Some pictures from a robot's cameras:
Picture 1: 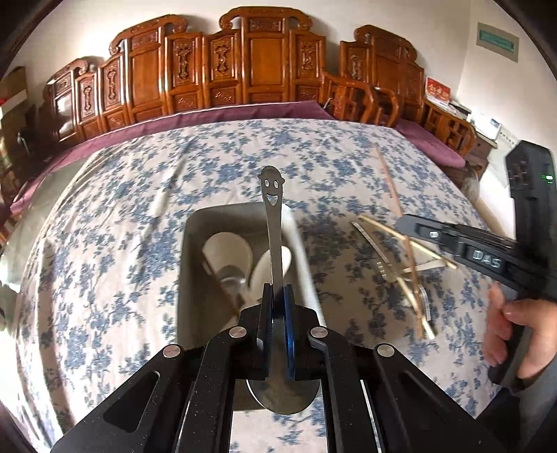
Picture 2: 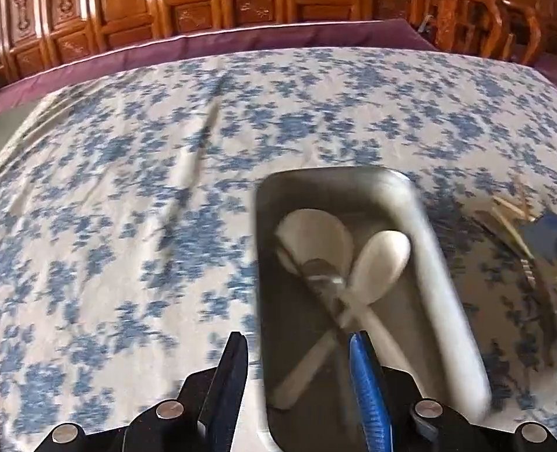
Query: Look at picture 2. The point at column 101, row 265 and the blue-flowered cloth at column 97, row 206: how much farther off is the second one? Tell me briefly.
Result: About 2.1 inches further away.
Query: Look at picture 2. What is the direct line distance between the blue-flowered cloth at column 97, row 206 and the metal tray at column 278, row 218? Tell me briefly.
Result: Estimated: 8.1 inches.
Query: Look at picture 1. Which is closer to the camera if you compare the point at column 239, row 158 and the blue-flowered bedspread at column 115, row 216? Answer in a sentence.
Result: The blue-flowered bedspread at column 115, row 216 is the nearer one.
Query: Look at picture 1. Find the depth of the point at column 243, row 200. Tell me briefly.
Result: About 13.0 inches.
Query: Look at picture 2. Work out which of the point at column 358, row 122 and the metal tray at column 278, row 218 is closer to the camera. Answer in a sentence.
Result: The metal tray at column 278, row 218 is in front.
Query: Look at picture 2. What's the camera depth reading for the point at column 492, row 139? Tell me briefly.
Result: Depth: 15.8 inches.
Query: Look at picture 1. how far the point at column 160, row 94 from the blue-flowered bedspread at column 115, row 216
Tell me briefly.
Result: Roughly 41.1 inches in a straight line.
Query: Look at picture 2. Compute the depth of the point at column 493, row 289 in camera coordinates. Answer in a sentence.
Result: Its depth is about 10.0 inches.
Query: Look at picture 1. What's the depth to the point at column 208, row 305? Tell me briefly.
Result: Somewhere near 8.5 inches.
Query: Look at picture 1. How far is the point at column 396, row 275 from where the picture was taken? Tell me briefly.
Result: Roughly 9.9 inches.
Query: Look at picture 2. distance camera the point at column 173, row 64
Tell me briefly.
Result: Somewhere near 23.6 inches.
